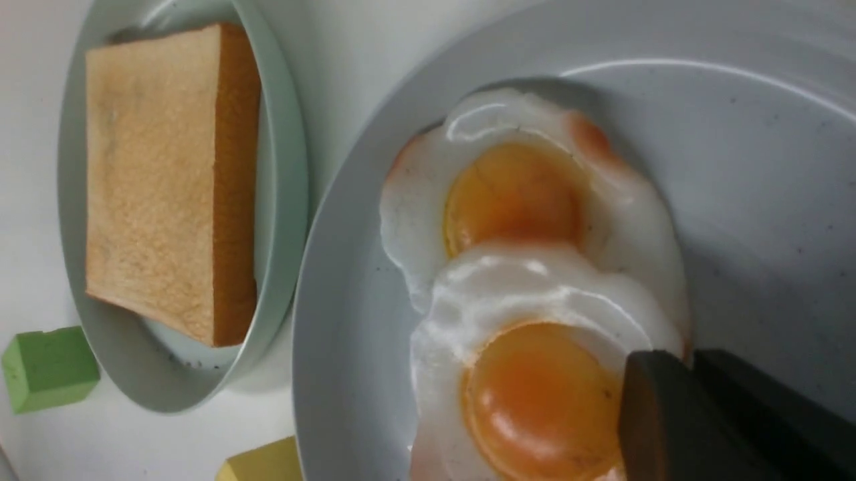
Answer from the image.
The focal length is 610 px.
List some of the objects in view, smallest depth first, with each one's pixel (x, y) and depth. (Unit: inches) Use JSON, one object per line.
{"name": "gray plate", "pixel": [741, 113], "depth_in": 4.8}
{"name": "fried egg", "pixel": [519, 353], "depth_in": 5.1}
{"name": "fried egg", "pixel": [508, 165], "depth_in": 5.8}
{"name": "toast slice", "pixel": [172, 121], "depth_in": 9.2}
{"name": "light green bowl", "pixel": [160, 369], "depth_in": 11.0}
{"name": "green block", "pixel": [42, 371], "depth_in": 12.9}

